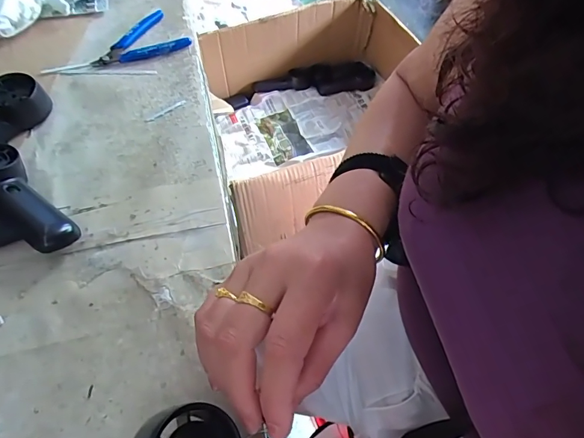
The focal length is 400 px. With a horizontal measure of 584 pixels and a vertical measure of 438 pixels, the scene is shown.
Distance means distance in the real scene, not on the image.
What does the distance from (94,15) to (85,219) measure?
331 mm

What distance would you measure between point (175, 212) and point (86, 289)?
10.5 cm

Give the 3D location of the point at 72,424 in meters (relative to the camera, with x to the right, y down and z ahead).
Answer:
(-0.165, 0.154, 0.300)

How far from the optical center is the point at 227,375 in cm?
20.9

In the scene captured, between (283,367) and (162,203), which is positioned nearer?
(283,367)

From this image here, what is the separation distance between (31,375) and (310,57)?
0.910 metres

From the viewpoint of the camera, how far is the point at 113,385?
0.312m

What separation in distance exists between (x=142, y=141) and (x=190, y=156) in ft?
0.198

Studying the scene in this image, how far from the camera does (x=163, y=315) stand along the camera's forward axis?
34.1cm

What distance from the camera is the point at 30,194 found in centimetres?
37.3

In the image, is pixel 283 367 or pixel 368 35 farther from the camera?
pixel 368 35

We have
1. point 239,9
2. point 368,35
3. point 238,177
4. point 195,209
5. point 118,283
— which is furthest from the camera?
point 239,9

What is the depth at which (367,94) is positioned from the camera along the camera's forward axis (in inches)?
39.55

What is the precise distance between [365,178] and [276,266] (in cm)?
12.9

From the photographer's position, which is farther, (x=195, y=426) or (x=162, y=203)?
(x=162, y=203)

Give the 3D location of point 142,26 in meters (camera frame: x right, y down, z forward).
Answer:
(-0.199, -0.257, 0.527)

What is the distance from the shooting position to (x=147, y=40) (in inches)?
20.54

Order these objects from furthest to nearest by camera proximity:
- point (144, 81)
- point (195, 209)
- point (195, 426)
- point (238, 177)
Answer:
point (238, 177), point (144, 81), point (195, 209), point (195, 426)

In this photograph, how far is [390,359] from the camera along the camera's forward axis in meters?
0.375

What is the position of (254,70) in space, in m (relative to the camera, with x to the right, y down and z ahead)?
(-0.094, -0.367, 0.978)

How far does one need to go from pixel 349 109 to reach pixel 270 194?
406 mm

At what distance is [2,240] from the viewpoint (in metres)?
0.363

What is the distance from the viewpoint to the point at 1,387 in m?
0.310
